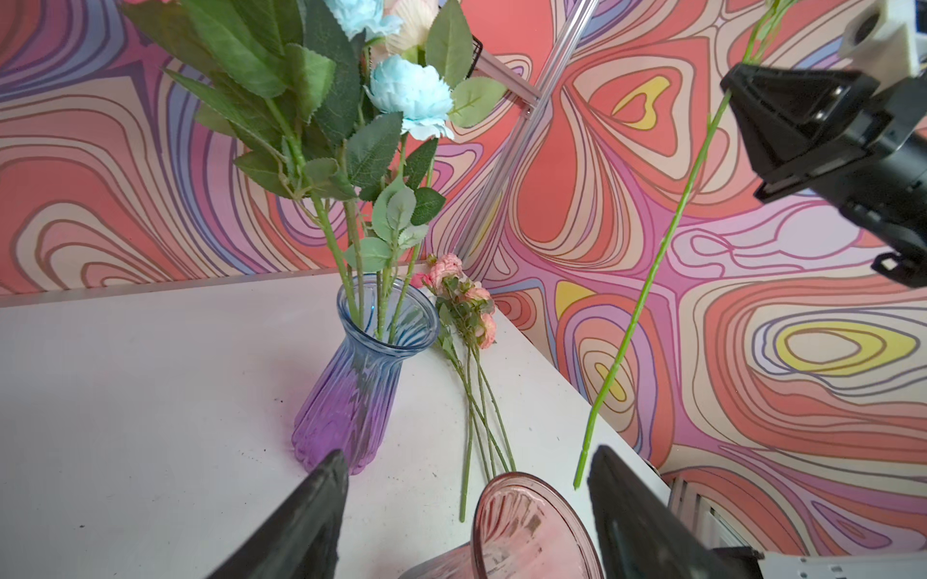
- To separate the empty pink vase near (531, 531) from the blue-purple vase near (361, 370) by inserting the gripper between them, on which side of the empty pink vase near (531, 531) does it enter in the image, right or left?
- left
- If you cut out the blue-purple vase near (361, 370) and the empty pink vase near (531, 531) and pasted them in a row reversing their left-to-right order, which would be leftmost, the blue-purple vase near (361, 370) or the empty pink vase near (531, 531)?
- the empty pink vase
